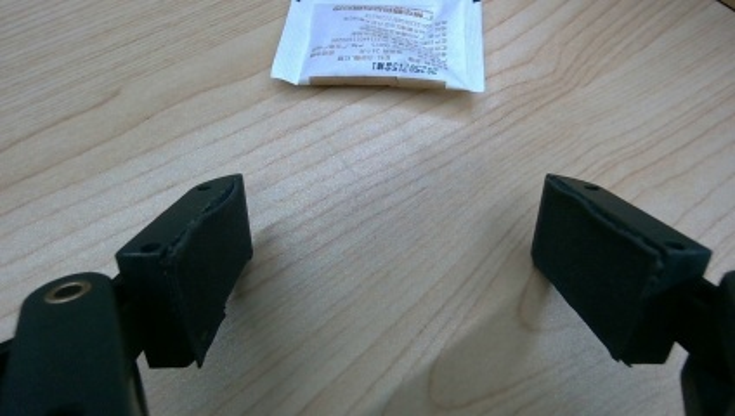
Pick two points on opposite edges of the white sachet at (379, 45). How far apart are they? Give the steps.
True size ≈ 6.9 cm
Edges: (278, 45), (482, 45)
Size in pixels = 482 - 278 = 204 px
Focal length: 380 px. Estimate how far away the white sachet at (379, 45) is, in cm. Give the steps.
Depth = focal length * true size / size in pixels = 380 * 6.9 / 204 = 12.9 cm
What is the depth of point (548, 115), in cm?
12.2
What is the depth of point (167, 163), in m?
0.112
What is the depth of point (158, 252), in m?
0.061
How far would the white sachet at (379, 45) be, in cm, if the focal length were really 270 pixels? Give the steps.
Depth = focal length * true size / size in pixels = 270 * 6.9 / 204 = 9.1 cm
